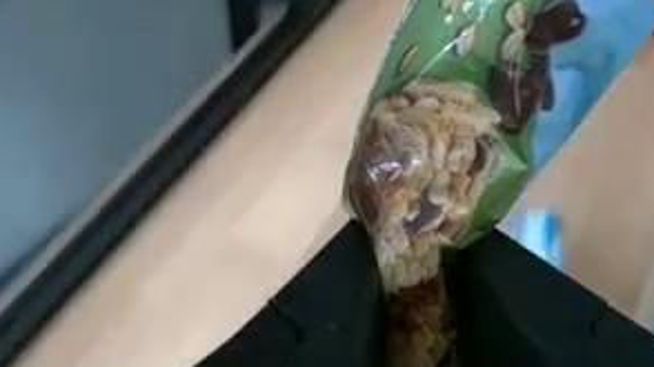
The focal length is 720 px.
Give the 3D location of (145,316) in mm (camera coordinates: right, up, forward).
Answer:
(-106, -77, 425)

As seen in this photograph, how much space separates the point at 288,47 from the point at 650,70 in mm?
289

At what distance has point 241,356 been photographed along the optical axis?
0.214 ft

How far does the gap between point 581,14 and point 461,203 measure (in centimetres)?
2.9

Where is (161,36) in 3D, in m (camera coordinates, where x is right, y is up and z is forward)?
(-0.433, 0.383, 1.847)

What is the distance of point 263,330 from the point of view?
7.0cm

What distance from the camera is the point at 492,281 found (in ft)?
0.267

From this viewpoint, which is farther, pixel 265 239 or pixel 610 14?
pixel 265 239

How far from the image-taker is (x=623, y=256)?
0.462 meters

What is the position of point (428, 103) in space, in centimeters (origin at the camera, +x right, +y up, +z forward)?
(1.3, 1.0, 9.3)

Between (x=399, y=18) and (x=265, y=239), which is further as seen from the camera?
(x=399, y=18)

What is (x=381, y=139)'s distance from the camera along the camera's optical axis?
0.095 metres

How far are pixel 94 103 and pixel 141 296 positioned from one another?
1.358m

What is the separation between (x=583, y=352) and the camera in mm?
66

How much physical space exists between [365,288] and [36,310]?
377 millimetres

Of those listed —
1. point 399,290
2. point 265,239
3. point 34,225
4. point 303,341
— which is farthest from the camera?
point 34,225

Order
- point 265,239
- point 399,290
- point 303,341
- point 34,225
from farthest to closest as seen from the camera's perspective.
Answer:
point 34,225
point 265,239
point 399,290
point 303,341

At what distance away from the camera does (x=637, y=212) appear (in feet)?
1.585

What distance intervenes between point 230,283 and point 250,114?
5.44 inches

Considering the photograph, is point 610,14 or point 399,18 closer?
point 610,14

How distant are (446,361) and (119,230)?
394 millimetres

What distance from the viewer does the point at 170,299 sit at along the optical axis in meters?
0.432

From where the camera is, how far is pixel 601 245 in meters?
0.466
